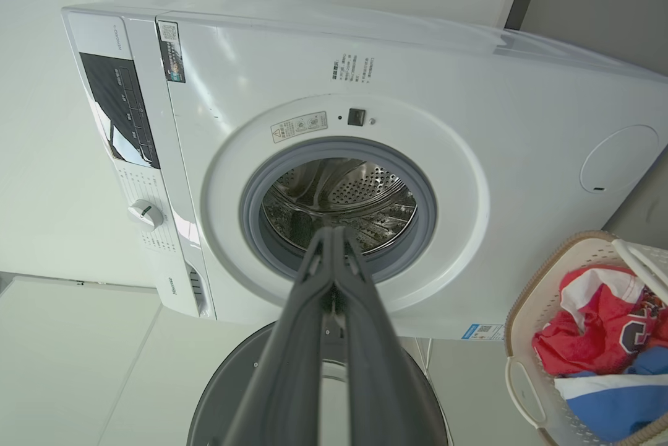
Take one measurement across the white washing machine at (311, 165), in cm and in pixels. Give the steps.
Physical size ≈ 82.5 cm
Edge pixels: (107, 150), (630, 190)
Size in pixels = √((630 − 107)² + (190 − 150)²) = 525 px
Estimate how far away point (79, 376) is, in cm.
116.5
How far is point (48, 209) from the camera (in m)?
1.20
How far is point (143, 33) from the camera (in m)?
0.35
